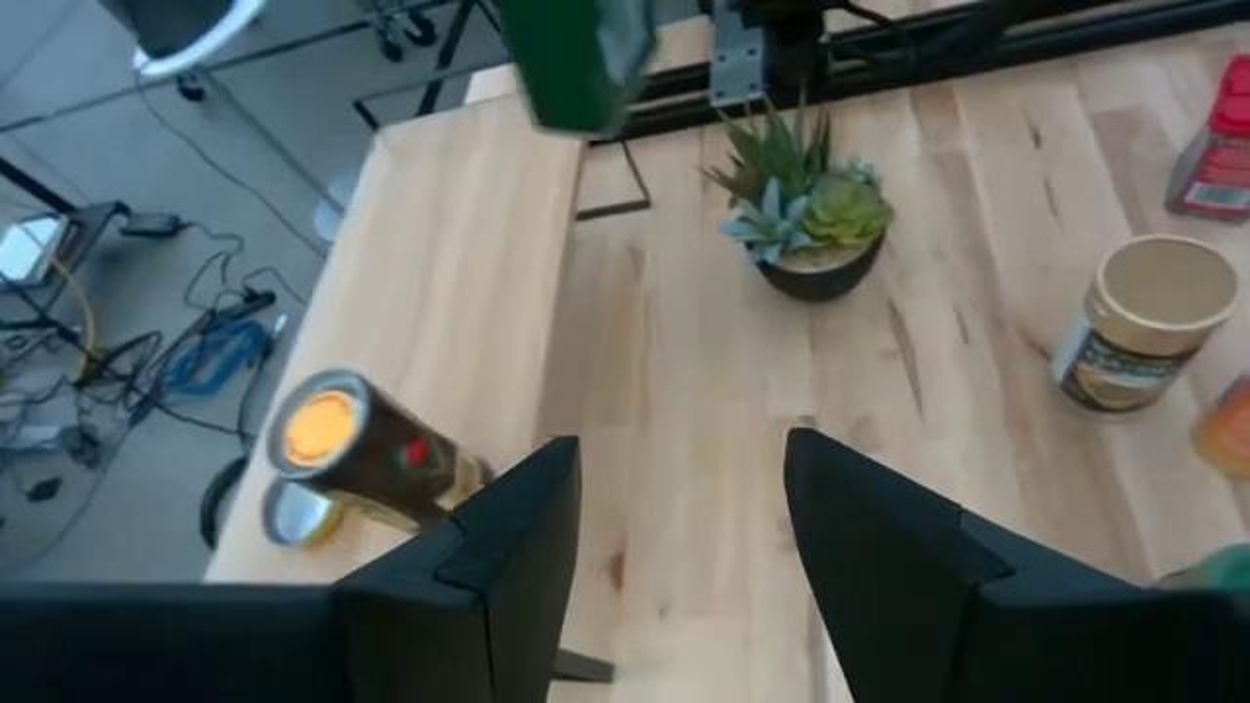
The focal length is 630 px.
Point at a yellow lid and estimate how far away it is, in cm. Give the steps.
Location: (319, 428)
Edges: (287, 456), (352, 400)
Apparent size = sqrt((352 - 287)^2 + (456 - 400)^2) = 86 px
True size: about 3.3 cm
Distance from the camera = focal length * true size / apparent size = 630 * 3.3 / 86 = 24.2 cm
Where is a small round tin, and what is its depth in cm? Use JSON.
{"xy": [301, 516], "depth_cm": 34.5}
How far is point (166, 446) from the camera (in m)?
1.760
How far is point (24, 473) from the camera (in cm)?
189.8
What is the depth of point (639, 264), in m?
0.569
